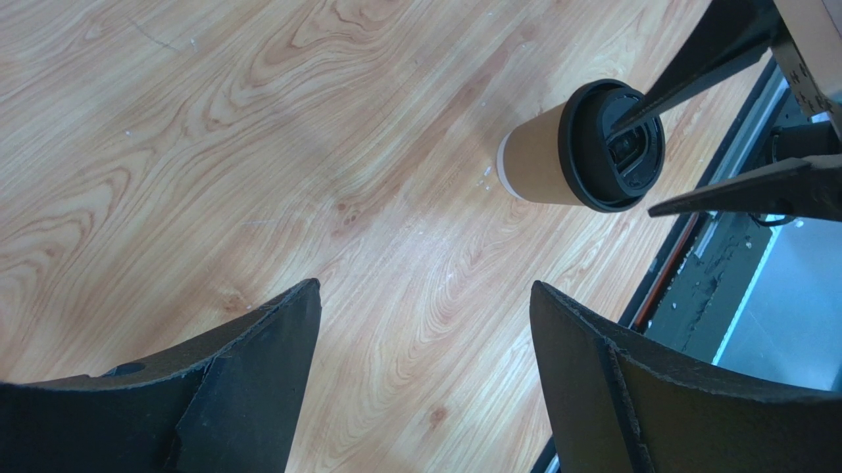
The black lid at (612,168): nearer than 8 centimeters to the end effector's fingertips? Return a boolean. False
